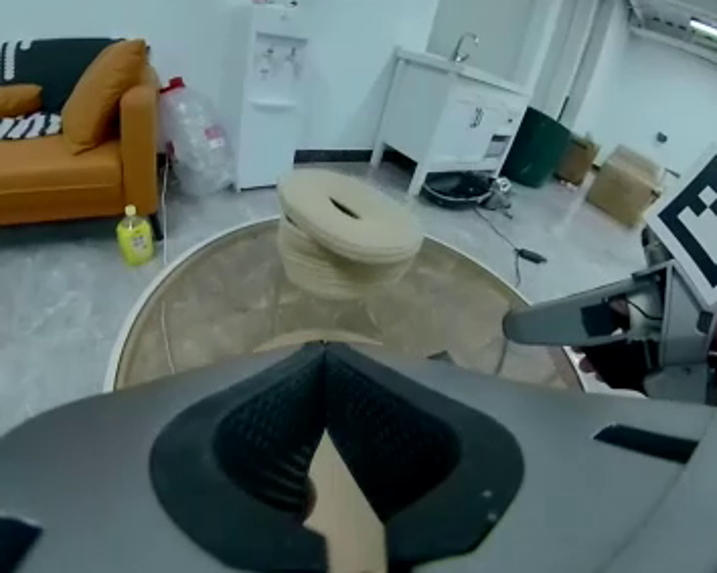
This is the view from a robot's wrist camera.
For this image, determine the depth of the point at (468, 312). Use cm. No need to be exact. Format: JSON
=> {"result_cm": 61}
distance the point at (468, 312) and the point at (576, 112)
Use cm. No need to be exact. Format: JSON
=> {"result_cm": 481}
what depth is the point at (329, 140) at
Use cm. No need to be exact. Format: JSON
=> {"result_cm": 182}
what depth is the point at (576, 112) at
Use cm. No need to be exact. Format: JSON
=> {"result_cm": 350}
Estimate depth: the point at (55, 73). Use cm. No need to be exact. Format: JSON
=> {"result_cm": 69}
Now determine: the point at (570, 19) or the point at (566, 106), which is farther from the camera? Format: JSON
=> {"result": "point at (566, 106)"}
From this vantage point, how far off is the point at (505, 122)? Use cm. No need to be exact. Format: JSON
=> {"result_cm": 194}
